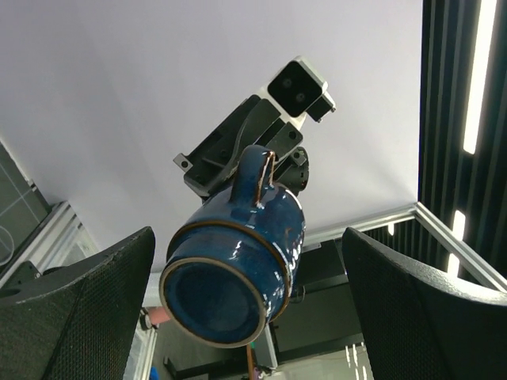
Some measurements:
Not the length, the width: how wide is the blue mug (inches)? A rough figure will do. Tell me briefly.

Side to side, the width of the blue mug is about 2 inches.

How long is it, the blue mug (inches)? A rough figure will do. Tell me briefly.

The overall length of the blue mug works out to 4 inches.

